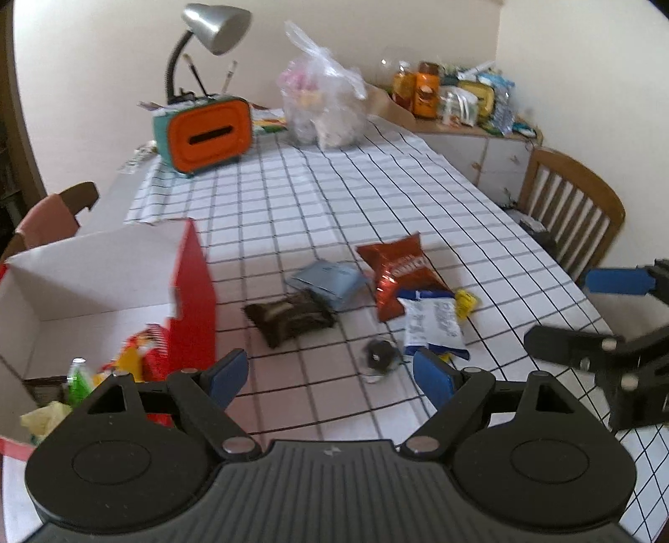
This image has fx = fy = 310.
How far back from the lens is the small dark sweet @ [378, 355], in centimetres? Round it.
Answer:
About 28 centimetres from the camera.
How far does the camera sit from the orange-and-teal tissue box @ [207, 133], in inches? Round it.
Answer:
The camera is 21 inches from the orange-and-teal tissue box @ [207, 133].
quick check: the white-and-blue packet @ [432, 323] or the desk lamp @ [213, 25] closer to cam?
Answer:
The white-and-blue packet is closer.
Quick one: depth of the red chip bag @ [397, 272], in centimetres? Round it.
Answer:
Somewhere near 32 centimetres.
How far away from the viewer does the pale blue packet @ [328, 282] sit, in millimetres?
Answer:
Roughly 336 millimetres from the viewpoint.
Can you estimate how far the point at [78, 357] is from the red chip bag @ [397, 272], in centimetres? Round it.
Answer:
That's roughly 38 centimetres.
